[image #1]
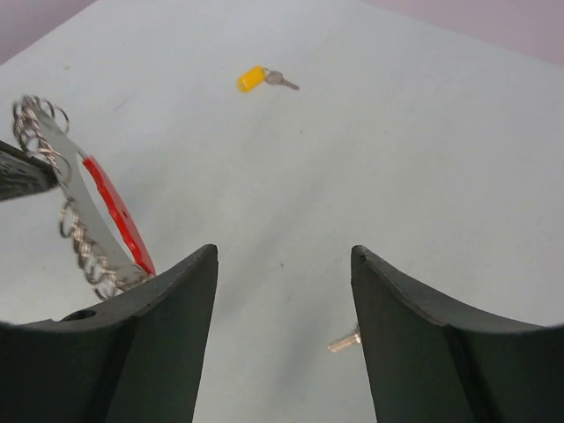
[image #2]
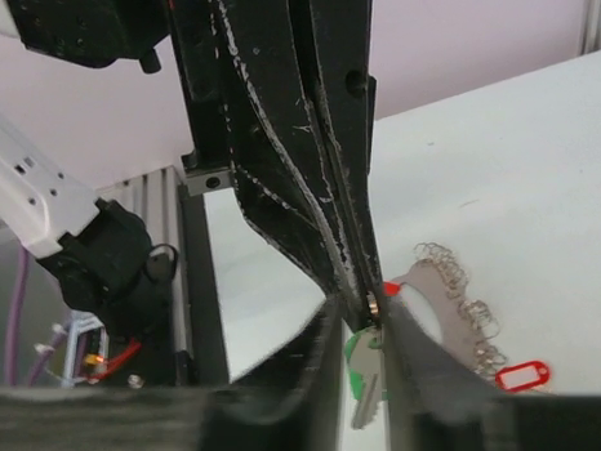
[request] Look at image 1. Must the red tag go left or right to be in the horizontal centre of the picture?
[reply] right
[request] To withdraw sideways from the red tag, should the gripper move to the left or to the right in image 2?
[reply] left
